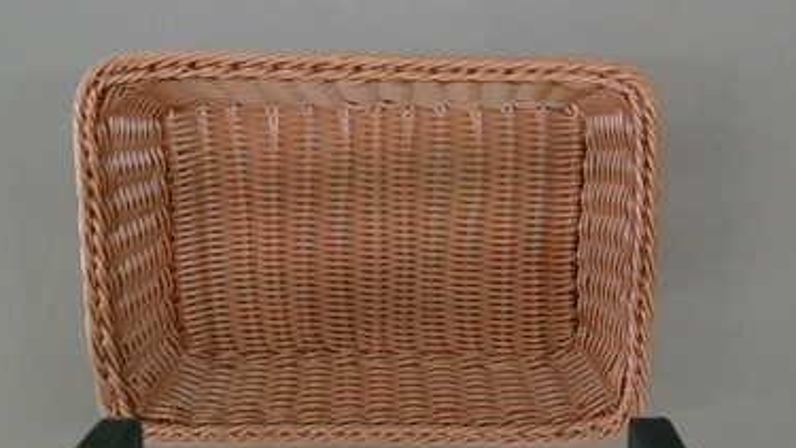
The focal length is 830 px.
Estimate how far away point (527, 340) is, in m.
0.572
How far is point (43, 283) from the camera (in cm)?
55.5
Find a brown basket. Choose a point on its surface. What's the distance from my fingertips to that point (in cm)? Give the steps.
Where the fingertips would meet: pixel (388, 437), depth ≈ 16.4 cm
Brown basket: pixel (344, 249), depth ≈ 55.3 cm
Forward = object depth - fingertip depth = 55.3 - 16.4 = 38.9 cm
Right of the fingertips ≈ -5.3 cm
Down from the fingertips ≈ 2.1 cm
Total distance = sqrt(forward^2 + right^2 + down^2) = sqrt(38.9^2 + (-5.3)^2 + 2.1^2) = 39.3 cm
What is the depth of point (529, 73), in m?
0.484
